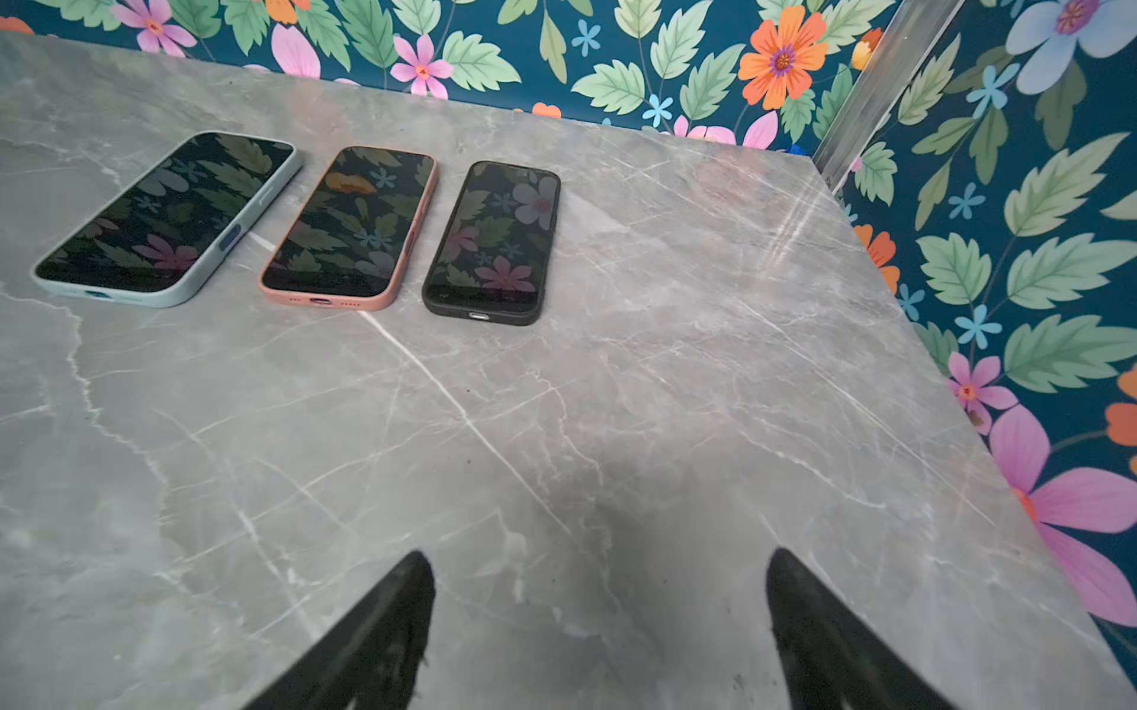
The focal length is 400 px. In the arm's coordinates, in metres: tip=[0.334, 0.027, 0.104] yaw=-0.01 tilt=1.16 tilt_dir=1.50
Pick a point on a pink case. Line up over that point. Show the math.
Pink case: at (286, 297)
Where the gripper would land: (560, 622)
Gap right in the picture ≈ -0.162 m
Gap up in the picture ≈ 0.142 m
Picture right, in the arm's axes = (cos(yaw), sin(yaw)) = (cos(-0.01), sin(-0.01)) = (1.000, -0.010)
Picture up, in the arm's axes = (-sin(yaw), cos(yaw)) = (0.010, 1.000)
Move = gap right * picture right + gap up * picture up = -0.162 * (1.000, -0.010) + 0.142 * (0.010, 1.000) = (-0.161, 0.144) m
Target = tip + move = (0.334, 0.027) + (-0.161, 0.144) = (0.173, 0.171) m
Length of the move = sqrt((-0.161)^2 + 0.144^2) = 0.216 m
Lined up already (within 0.02 m)? 0.216 >= 0.02, so no
